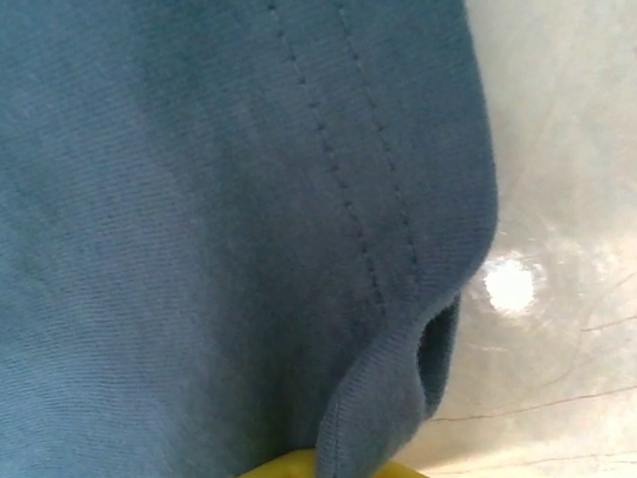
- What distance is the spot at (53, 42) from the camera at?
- About 64 millimetres.
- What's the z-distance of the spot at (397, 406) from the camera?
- About 77 millimetres.
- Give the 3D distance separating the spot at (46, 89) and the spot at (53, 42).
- roughly 6 millimetres
